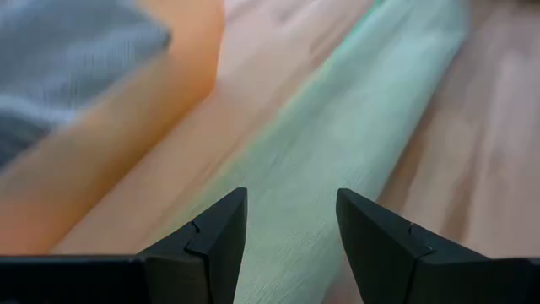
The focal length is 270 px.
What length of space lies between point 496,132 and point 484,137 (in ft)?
0.053

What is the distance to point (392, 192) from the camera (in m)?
0.197

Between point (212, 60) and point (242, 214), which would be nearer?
point (242, 214)

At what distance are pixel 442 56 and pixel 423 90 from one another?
7.1cm

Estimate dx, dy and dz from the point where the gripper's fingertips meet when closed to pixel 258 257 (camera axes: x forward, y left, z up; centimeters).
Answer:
(5.3, 1.8, -4.2)

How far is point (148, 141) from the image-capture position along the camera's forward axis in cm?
18.8

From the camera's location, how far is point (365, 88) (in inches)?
10.08

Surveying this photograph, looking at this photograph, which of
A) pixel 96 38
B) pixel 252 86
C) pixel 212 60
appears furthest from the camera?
pixel 252 86

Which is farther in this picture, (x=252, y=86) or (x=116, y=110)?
(x=252, y=86)

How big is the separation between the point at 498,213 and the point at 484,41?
0.792ft

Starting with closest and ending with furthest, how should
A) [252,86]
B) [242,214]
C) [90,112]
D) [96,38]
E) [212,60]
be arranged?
[242,214] < [90,112] < [96,38] < [212,60] < [252,86]

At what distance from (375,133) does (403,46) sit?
14.1cm

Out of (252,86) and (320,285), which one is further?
(252,86)

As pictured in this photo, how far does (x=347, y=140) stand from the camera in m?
0.220

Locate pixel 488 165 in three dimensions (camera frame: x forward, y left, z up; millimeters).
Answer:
(221, -177, -9)

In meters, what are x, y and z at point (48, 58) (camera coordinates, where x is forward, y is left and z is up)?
(0.166, 0.137, 0.059)

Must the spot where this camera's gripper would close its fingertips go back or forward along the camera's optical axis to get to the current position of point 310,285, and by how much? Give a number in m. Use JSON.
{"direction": "forward", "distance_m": 0.048}

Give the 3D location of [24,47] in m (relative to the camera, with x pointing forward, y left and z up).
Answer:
(0.161, 0.147, 0.063)

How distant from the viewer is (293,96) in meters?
0.240

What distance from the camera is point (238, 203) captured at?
0.289ft

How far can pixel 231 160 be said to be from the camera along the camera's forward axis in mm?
198

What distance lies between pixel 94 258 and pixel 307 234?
5.97 inches

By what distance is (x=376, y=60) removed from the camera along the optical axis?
28.2cm

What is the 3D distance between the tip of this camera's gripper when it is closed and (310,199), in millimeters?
80

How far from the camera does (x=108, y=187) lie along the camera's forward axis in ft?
0.569

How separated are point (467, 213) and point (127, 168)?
240 mm

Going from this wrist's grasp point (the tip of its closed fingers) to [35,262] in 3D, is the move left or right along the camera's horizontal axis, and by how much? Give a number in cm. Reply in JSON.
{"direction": "left", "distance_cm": 3.9}
